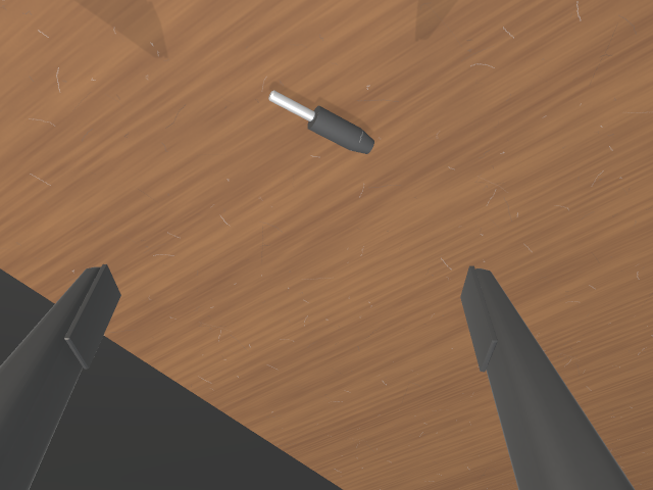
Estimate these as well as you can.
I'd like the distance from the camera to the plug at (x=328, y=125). about 17.2 cm
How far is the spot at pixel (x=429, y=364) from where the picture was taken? about 28.9 cm
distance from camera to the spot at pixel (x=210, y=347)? about 26.0 cm
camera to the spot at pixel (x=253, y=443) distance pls about 207.8 cm
